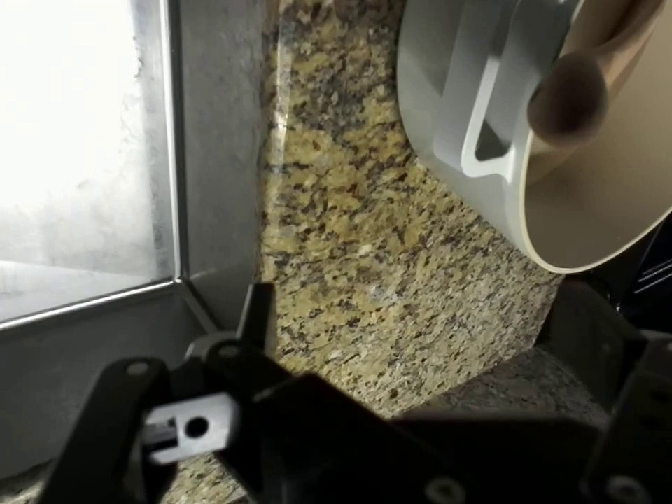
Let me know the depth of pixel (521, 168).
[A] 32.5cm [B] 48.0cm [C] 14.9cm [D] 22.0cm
[D] 22.0cm

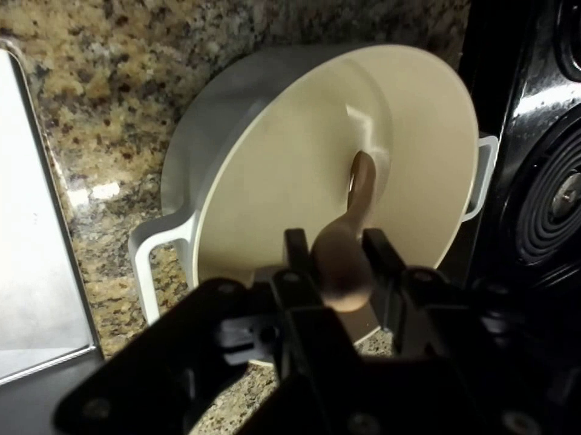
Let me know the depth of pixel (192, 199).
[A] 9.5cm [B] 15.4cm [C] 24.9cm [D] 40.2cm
[C] 24.9cm

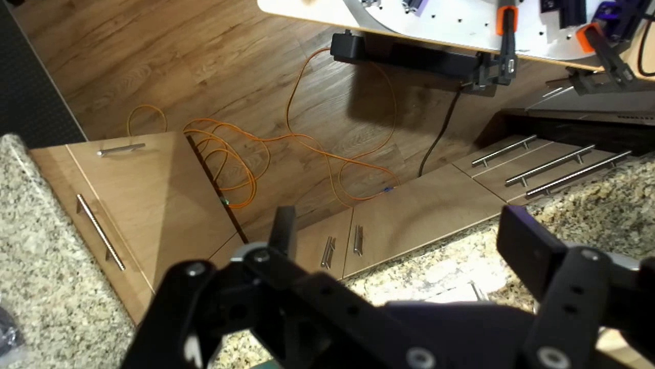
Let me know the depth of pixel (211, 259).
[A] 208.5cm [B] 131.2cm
[B] 131.2cm

